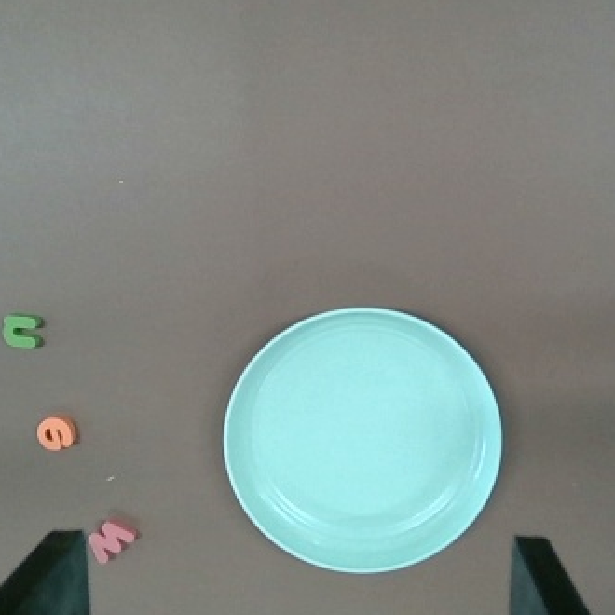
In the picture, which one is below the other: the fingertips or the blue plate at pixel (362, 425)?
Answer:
the fingertips
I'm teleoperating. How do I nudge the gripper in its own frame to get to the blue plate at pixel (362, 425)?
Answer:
right by 0.8 inches, down by 3.3 inches, forward by 14.3 inches
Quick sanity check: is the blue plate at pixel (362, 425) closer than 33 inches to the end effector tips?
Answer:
yep
